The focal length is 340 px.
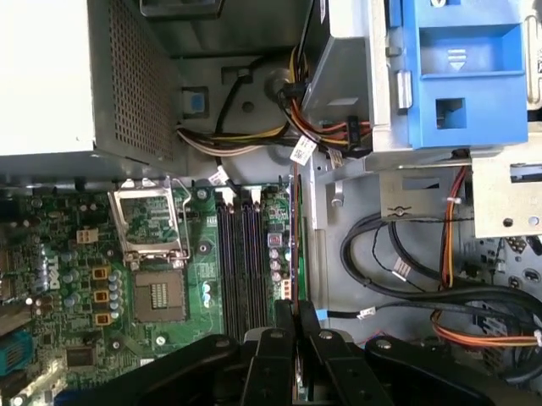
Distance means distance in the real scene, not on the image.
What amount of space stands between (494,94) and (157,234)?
23.7cm

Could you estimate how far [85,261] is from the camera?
0.27m

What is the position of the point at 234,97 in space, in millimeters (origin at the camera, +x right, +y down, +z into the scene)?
(-31, -91, 278)

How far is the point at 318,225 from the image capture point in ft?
0.91

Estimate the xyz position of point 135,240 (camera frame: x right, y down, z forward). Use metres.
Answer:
(-0.109, 0.027, 0.267)

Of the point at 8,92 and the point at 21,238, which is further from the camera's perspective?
the point at 21,238

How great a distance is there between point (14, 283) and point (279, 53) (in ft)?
0.93

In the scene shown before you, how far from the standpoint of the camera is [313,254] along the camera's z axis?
0.28 metres

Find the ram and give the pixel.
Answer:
(295, 242)

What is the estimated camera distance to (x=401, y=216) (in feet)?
0.76

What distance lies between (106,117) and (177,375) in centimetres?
10.4

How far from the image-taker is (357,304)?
289 millimetres

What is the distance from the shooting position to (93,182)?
0.27 m

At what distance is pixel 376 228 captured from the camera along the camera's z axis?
11.36 inches

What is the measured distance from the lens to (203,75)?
27.8cm

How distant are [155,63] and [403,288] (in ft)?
0.85

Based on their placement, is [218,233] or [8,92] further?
[218,233]

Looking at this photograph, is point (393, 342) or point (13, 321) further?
point (13, 321)
